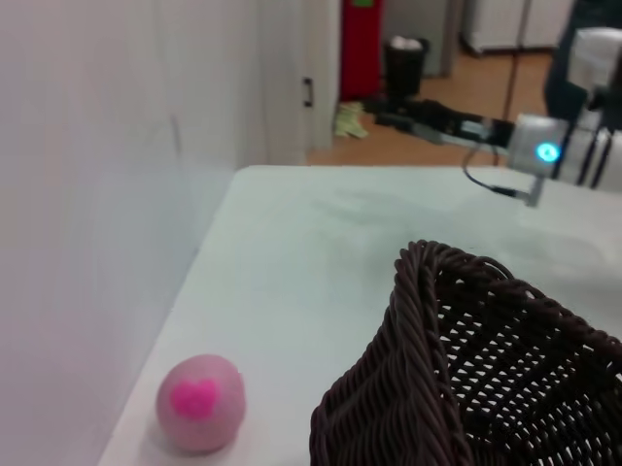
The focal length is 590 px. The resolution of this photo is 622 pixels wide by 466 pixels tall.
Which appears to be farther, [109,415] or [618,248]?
[618,248]

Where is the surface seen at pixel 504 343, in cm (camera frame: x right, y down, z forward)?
(12.1, 6.5, 35.9)

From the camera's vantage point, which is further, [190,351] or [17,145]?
[190,351]

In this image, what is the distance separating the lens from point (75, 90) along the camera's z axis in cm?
38.4

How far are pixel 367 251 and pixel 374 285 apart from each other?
59mm

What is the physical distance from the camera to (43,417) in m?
0.355

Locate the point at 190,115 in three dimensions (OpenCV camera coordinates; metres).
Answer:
(-0.118, -0.124, 0.610)

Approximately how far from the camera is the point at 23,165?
1.087ft

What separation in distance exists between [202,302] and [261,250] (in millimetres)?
98

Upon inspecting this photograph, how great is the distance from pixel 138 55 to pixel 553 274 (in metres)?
0.430

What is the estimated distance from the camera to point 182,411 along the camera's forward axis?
40.5cm

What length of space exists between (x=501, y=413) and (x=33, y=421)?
28.5cm

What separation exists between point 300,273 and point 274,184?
19.3 centimetres

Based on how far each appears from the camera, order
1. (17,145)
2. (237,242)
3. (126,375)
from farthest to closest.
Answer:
(237,242) > (126,375) > (17,145)

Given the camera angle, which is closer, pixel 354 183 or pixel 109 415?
pixel 109 415

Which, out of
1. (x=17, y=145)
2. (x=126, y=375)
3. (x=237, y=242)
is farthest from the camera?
(x=237, y=242)

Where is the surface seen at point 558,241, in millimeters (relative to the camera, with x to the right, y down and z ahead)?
(267, 6, 628)

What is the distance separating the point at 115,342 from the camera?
449 millimetres

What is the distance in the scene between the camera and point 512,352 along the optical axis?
1.187 ft

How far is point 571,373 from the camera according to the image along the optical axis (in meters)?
0.352

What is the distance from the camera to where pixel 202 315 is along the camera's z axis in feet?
1.824

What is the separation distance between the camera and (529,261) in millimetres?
601

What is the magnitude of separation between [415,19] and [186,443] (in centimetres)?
286.0
